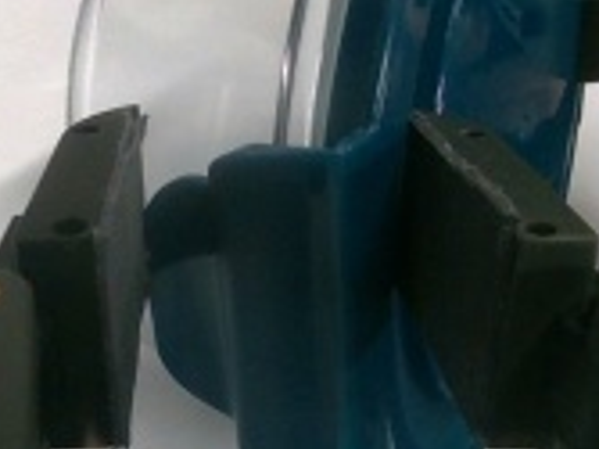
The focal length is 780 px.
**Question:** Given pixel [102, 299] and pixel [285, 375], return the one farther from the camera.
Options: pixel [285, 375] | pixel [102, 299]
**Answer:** pixel [285, 375]

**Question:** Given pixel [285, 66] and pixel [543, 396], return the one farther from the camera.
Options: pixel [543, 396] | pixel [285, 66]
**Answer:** pixel [285, 66]

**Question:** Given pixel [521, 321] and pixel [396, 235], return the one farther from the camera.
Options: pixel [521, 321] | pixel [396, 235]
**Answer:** pixel [396, 235]

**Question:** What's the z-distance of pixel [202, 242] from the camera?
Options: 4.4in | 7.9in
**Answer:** 4.4in

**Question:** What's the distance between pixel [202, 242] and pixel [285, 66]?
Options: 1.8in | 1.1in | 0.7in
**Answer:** 1.1in

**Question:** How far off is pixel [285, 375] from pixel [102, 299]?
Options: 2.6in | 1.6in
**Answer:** 1.6in

